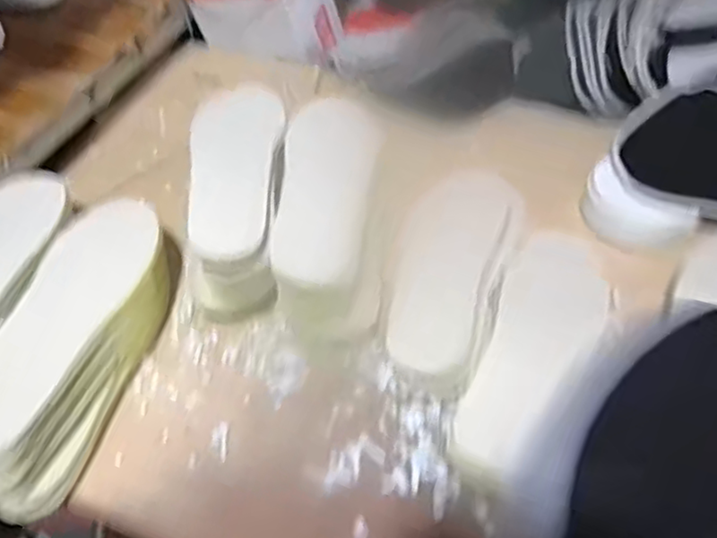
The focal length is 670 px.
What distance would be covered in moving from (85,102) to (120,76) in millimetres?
82

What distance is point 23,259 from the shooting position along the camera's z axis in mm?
521

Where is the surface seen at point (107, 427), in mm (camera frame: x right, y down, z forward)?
(-197, 125, 508)

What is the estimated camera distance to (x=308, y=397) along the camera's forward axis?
1.778 feet

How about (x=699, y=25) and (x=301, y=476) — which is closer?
(x=301, y=476)

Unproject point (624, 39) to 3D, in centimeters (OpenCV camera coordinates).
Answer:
(28.4, -24.8, 76.2)

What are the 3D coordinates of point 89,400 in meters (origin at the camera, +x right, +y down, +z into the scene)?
(-0.205, 0.100, 0.491)

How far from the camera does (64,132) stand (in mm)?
665

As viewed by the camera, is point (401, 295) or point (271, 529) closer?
point (271, 529)

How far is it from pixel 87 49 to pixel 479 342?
1.746 feet

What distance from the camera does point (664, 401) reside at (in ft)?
1.024

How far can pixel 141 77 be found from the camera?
79.5cm

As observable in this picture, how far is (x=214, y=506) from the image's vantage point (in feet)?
1.587

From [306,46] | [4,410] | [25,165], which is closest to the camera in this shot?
[4,410]

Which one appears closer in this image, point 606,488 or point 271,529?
point 606,488

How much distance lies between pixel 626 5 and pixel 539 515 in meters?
0.653

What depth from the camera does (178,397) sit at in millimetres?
533

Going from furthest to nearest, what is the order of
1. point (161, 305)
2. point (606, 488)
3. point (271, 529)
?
1. point (161, 305)
2. point (271, 529)
3. point (606, 488)

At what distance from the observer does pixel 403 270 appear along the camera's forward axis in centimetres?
57.8

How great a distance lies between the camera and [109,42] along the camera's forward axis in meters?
0.747

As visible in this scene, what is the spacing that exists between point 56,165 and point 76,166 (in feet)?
0.095

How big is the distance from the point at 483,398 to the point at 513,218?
0.205 m

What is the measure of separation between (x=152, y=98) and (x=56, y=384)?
45.1cm
